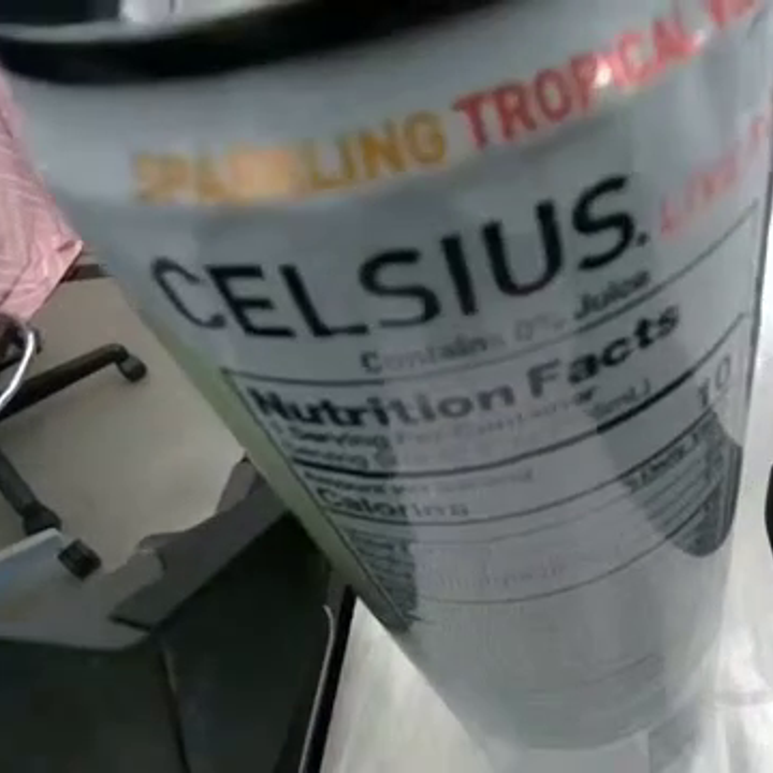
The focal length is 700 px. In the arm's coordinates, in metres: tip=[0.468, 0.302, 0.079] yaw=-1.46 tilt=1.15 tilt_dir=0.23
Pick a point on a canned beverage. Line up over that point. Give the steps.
Canned beverage: pixel (415, 200)
Going straight down, the gripper lands at: (616, 688)
Gap right in the picture ≈ 0.002 m
Gap up in the picture ≈ -0.023 m (measured in the arm's xy plane; from this camera angle, the point appears above the landing spot)
Picture right, in the arm's axes = (cos(yaw), sin(yaw)) = (cos(-1.46), sin(-1.46)) = (0.111, -0.994)
Picture up, in the arm's axes = (-sin(yaw), cos(yaw)) = (0.994, 0.111)
Move = gap right × picture right + gap up × picture up = 0.002 × (0.111, -0.994) + (-0.023) × (0.994, 0.111) = (-0.023, -0.005) m
Goal = tip + move = (0.468, 0.302) + (-0.023, -0.005) = (0.445, 0.297) m
Distance to move = √((-0.023)² + (-0.005)²) = 0.024 m
Lined up already (within 0.02 m)? 0.024 ≥ 0.02, so no
